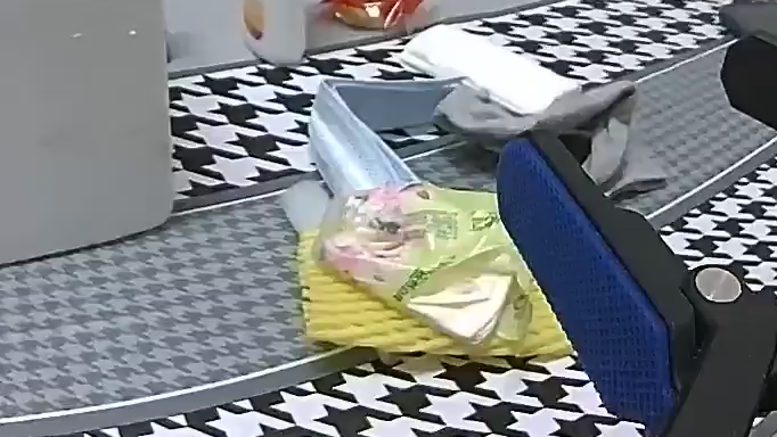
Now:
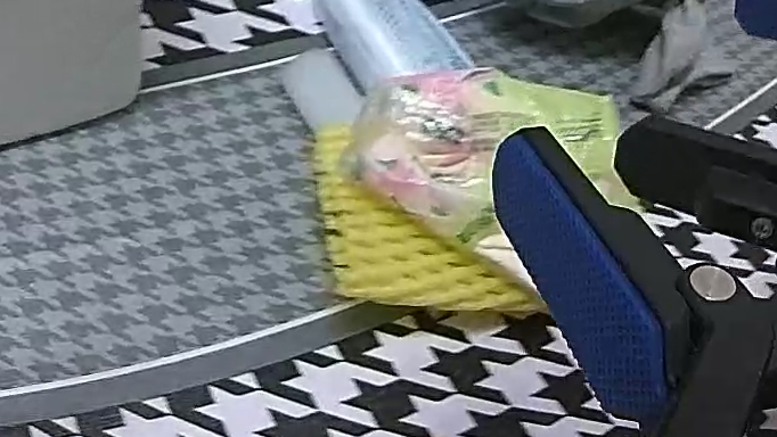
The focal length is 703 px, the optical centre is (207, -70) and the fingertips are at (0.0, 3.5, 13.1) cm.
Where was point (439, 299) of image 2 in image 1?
[380, 342]
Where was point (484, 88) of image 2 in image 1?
[417, 195]
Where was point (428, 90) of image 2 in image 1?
[376, 198]
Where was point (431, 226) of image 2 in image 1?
[374, 290]
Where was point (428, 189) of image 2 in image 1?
[371, 263]
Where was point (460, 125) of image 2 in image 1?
[397, 221]
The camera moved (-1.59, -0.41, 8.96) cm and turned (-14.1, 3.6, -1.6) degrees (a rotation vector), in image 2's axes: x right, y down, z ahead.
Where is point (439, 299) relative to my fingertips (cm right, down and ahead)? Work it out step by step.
Match in image 1: (380, 342)
Lens distortion: too large to triangulate
Depth by eye: about 15.7 cm
Right of the camera: about 6.0 cm
Down from the camera: about 9.6 cm
Offset = (right, down, depth) - fingertips = (6.0, 9.6, 15.7) - (0.0, 3.5, 13.1) = (6.0, 6.1, 2.6) cm
Between the fingers? no
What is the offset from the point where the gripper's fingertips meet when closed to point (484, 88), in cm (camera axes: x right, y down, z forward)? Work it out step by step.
Match in image 1: (417, 195)
Lens distortion: noticeable, but triangulation still works here
Corrected for the turn = (417, 195) rotated by (14.1, -3.6, 1.6) degrees = (354, 13)
Parallax in x = 354 - 484 = -130 px
Pixels from centre = 354 - 207 = 147 px
Depth = (focal length * move right - pixels from centre * move ahead) / parallax = (703 * (-1.59) - 147 * 8.96) / (-130) = (-1117.77 - 1317.12) / (-130) = -2434.89 / (-130) = 18.7 cm
Right of the camera: about 8.0 cm
Down from the camera: about 4.5 cm
Offset = (right, down, depth) - fingertips = (8.0, 4.5, 18.7) - (0.0, 3.5, 13.1) = (8.0, 1.0, 5.6) cm
Between the fingers? no
